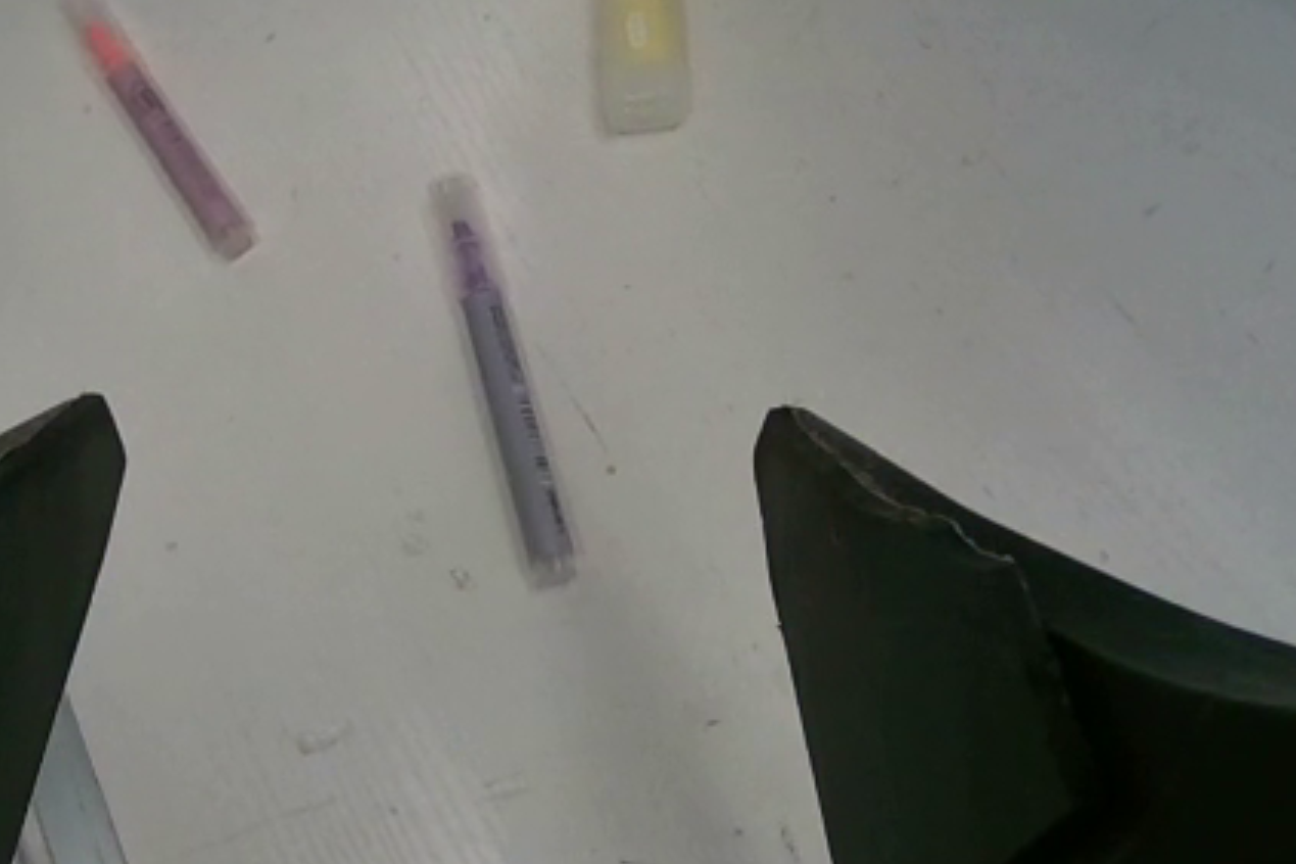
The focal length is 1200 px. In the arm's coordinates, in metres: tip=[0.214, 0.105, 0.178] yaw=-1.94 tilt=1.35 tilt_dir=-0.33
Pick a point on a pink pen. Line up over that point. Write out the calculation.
Pink pen: pixel (228, 231)
Going straight down, the gripper lands at: (564, 663)
Error right in the picture ≈ -0.096 m
Error up in the picture ≈ 0.125 m
Picture right, in the arm's axes = (cos(yaw), sin(yaw)) = (cos(-1.94), sin(-1.94)) = (-0.361, -0.933)
Picture up, in the arm's axes = (-sin(yaw), cos(yaw)) = (0.933, -0.361)
Move = error right · picture right + error up · picture up = -0.096 · (-0.361, -0.933) + 0.125 · (0.933, -0.361) = (0.151, 0.044) m
Goal = tip + move = (0.214, 0.105) + (0.151, 0.044) = (0.365, 0.149) m
Distance to move = √(0.151² + 0.044²) = 0.157 m
Lined up before the move (within 0.02 m)? 0.157 ≥ 0.02, so no
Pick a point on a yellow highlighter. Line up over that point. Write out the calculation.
Yellow highlighter: pixel (644, 38)
Going straight down, the gripper lands at: (564, 663)
Error right in the picture ≈ 0.029 m
Error up in the picture ≈ 0.173 m
Picture right, in the arm's axes = (cos(yaw), sin(yaw)) = (cos(-1.94), sin(-1.94)) = (-0.361, -0.933)
Picture up, in the arm's axes = (-sin(yaw), cos(yaw)) = (0.933, -0.361)
Move = error right · picture right + error up · picture up = 0.029 · (-0.361, -0.933) + 0.173 · (0.933, -0.361) = (0.151, -0.090) m
Goal = tip + move = (0.214, 0.105) + (0.151, -0.090) = (0.365, 0.015) m
Distance to move = √(0.151² + (-0.090)²) = 0.176 m
Lined up before the move (within 0.02 m)? 0.176 ≥ 0.02, so no
